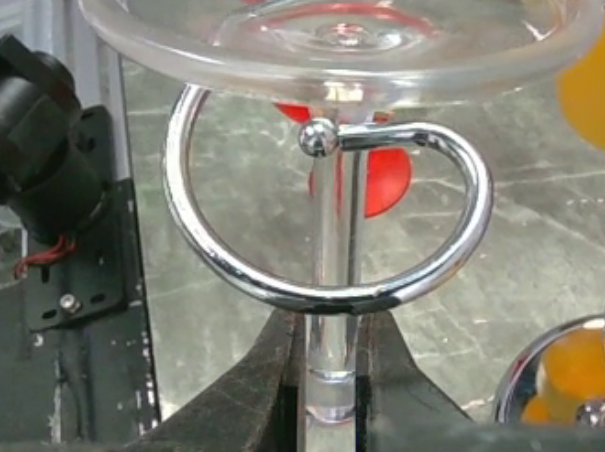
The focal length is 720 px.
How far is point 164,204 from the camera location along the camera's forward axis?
1.810ft

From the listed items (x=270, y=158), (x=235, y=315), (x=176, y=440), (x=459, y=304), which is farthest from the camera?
(x=270, y=158)

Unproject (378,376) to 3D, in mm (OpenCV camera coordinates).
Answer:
(11, 21, 100)

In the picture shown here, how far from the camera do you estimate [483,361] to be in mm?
422

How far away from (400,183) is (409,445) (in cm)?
47.5

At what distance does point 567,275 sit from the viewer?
1.437 feet

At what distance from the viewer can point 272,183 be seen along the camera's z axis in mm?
536

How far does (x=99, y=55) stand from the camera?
26.05 inches

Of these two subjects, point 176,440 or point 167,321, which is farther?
point 167,321

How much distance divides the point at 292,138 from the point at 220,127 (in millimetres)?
63

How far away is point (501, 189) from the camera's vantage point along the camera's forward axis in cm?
48.4

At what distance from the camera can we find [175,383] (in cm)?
46.6

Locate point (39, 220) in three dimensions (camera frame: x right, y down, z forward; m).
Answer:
(-0.180, -0.004, 0.514)

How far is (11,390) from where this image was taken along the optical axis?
487 mm

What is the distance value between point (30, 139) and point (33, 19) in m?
0.314

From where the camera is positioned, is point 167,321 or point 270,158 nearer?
point 167,321

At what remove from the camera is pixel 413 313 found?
451 millimetres

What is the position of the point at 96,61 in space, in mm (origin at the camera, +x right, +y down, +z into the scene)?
(-181, -146, 658)

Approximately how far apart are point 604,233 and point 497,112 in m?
0.126

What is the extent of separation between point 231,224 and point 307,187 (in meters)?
0.060

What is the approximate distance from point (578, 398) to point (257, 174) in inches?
11.02

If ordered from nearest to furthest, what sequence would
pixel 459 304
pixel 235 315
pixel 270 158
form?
pixel 459 304
pixel 235 315
pixel 270 158

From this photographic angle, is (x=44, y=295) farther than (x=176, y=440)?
Yes
